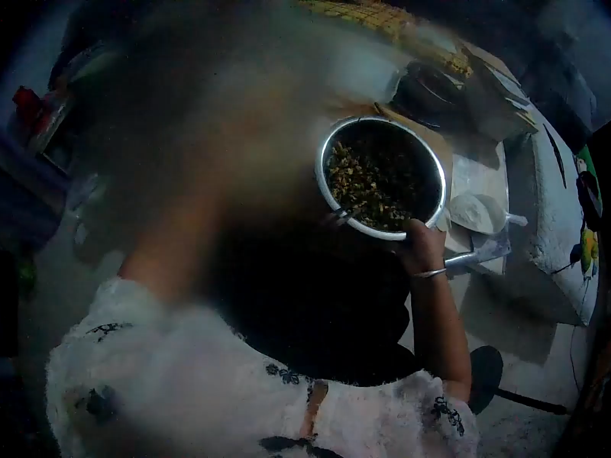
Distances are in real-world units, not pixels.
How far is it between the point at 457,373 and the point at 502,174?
671 mm

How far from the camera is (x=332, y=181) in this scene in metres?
0.401

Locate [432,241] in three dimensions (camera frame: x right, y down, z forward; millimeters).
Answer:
(270, 25, 451)

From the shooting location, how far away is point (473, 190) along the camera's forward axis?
53.0 centimetres

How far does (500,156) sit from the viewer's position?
0.587 m

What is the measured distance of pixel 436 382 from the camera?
19.2 cm

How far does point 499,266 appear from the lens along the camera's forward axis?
475mm

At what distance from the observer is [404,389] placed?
19.3 cm

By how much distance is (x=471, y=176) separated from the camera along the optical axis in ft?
1.799

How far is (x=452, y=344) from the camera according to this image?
0.881 feet

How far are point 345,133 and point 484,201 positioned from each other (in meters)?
0.413

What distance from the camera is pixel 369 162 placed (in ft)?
1.532

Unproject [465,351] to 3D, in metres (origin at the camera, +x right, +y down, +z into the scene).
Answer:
(0.249, 0.193, 0.270)

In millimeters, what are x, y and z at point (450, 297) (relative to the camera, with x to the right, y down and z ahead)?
(220, 104, 299)
